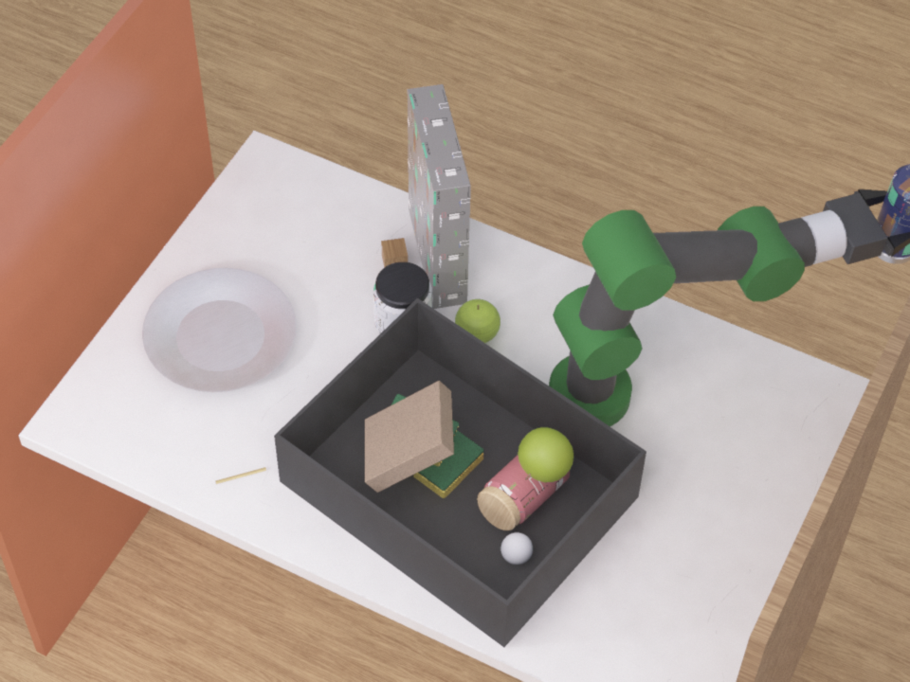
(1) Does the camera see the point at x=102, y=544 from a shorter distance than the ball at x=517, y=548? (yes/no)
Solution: no
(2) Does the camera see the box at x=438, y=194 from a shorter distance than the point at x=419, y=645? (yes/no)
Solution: yes
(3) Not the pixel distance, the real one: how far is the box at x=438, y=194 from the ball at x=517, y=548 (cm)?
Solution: roughly 50 centimeters
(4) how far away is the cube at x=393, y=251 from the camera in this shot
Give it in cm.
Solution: roughly 285 centimeters
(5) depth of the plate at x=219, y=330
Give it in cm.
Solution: roughly 280 centimeters
